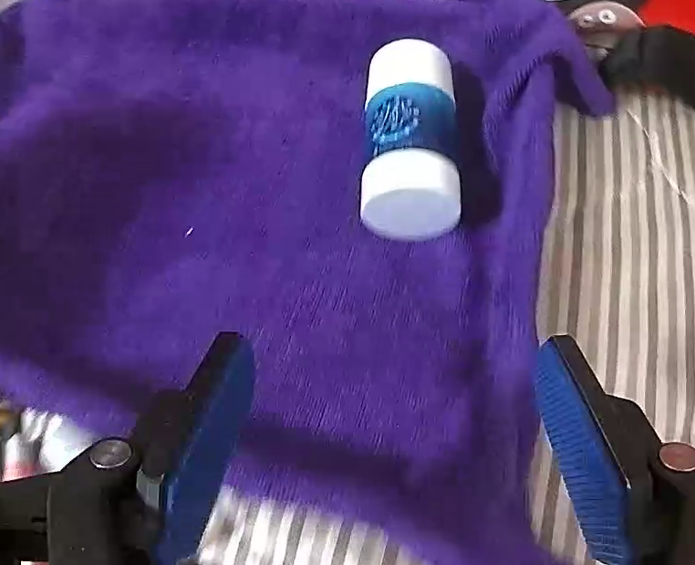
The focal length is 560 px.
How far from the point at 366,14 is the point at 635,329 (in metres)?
0.176

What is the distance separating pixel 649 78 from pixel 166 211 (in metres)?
0.229

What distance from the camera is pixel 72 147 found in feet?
0.860

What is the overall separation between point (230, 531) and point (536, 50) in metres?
0.212

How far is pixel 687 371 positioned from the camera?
6.93 inches

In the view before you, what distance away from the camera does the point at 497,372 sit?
15.6cm

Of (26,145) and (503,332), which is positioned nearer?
(503,332)

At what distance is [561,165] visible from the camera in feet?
0.725

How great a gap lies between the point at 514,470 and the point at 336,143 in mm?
153

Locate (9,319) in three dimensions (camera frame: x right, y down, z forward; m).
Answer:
(-0.153, 0.022, 0.222)

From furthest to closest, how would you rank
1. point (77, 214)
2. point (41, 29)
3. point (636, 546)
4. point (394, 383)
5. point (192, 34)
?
point (41, 29), point (192, 34), point (77, 214), point (394, 383), point (636, 546)

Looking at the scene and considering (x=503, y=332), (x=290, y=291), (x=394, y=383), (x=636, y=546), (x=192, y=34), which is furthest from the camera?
(x=192, y=34)

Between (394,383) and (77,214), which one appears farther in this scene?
(77,214)

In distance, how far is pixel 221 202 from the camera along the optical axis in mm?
232

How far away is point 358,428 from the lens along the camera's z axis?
183 millimetres

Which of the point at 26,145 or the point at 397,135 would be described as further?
the point at 26,145

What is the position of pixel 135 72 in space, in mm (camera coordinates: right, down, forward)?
(-119, -111, 278)

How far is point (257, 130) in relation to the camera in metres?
0.247

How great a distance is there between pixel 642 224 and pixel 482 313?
0.081m

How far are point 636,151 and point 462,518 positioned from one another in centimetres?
17.4

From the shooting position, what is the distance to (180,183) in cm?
24.0

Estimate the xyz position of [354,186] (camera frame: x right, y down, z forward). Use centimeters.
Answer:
(0.3, -3.9, 22.5)

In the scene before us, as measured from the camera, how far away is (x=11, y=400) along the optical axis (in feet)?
0.681
